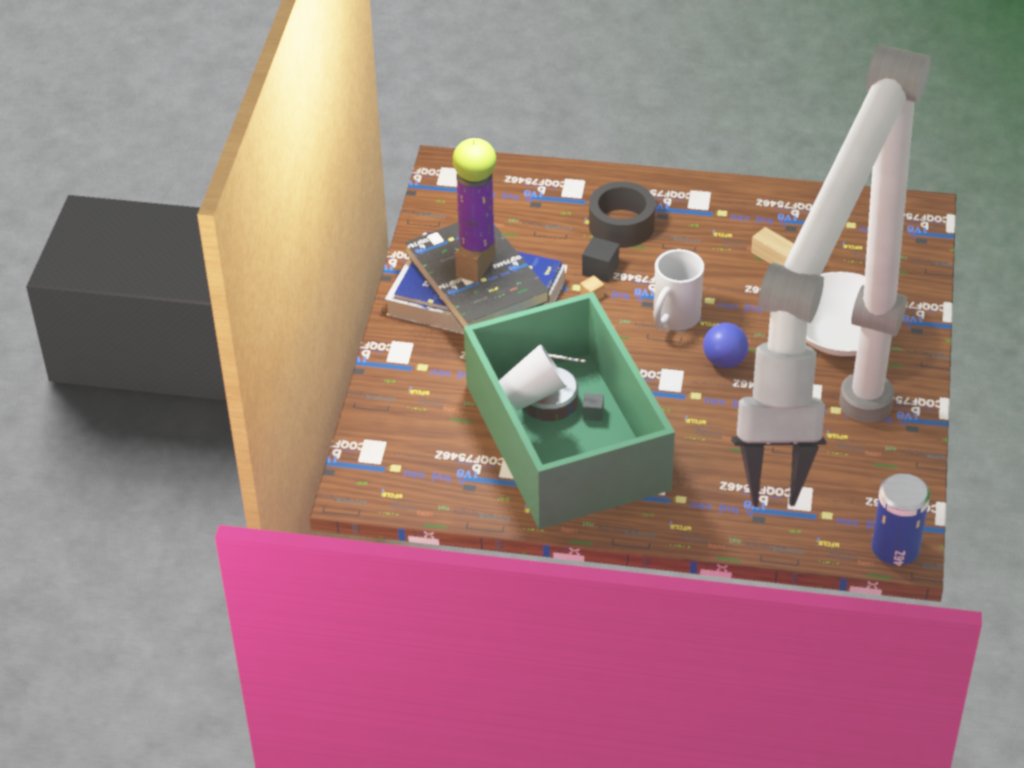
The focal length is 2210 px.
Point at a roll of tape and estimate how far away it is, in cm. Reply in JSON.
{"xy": [626, 201], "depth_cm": 350.7}
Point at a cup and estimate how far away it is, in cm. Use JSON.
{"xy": [532, 379], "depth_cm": 308.7}
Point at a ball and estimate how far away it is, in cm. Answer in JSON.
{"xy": [725, 345], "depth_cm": 322.3}
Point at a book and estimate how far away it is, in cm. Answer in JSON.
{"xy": [485, 296], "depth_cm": 328.9}
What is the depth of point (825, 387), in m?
3.239
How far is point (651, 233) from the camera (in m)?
3.474
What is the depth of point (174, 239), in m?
4.238
